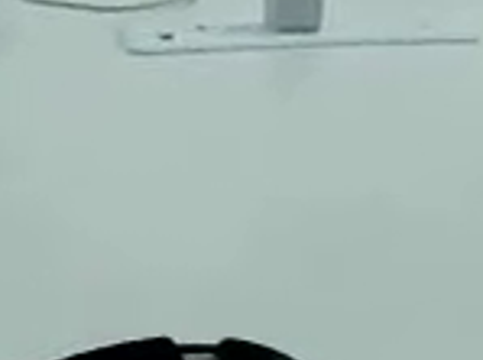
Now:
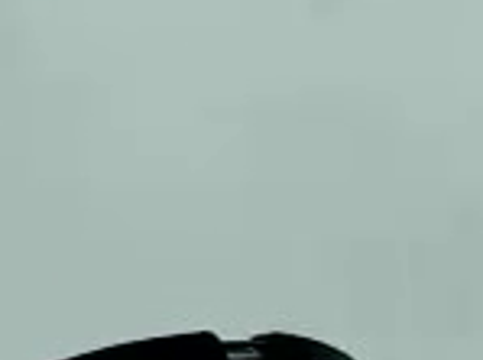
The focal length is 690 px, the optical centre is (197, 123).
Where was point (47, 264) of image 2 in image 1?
[27, 350]
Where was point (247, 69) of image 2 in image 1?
[205, 164]
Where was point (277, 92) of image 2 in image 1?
[234, 181]
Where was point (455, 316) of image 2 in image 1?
out of view
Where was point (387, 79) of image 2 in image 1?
[339, 158]
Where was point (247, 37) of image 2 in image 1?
[203, 135]
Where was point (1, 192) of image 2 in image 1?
out of view
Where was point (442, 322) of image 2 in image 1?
out of view
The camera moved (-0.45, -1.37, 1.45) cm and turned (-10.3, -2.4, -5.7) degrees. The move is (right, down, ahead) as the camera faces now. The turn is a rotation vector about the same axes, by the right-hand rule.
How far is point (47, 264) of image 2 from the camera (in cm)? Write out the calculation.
Match in image 1: (27, 350)
Lens distortion: too large to triangulate
Estimated depth ≈ 20.3 cm
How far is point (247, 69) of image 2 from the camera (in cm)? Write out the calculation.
Match in image 1: (205, 164)
Lens distortion: small
Without the rotation = (205, 164) rotated by (10.3, 2.4, 5.7) degrees = (236, 42)
Shift in y = 42 - 69 = -27 px
Pixels from centre = 42 - 123 = -81 px
Depth = (focal length * move down - pixels from centre * move ahead) / shift = (690 * (-1.37) - (-81) * 1.45) / (-27) = (-945.3 - (-117.45)) / (-27) = -827.85 / (-27) = 30.7 cm
